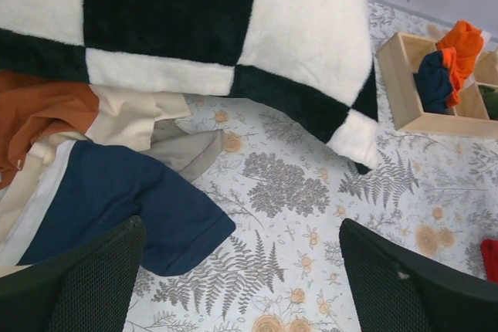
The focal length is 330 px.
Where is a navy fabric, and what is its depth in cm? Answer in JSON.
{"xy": [117, 184], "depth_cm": 32.9}
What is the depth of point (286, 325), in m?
0.391
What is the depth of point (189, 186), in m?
0.367
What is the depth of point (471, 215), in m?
0.552
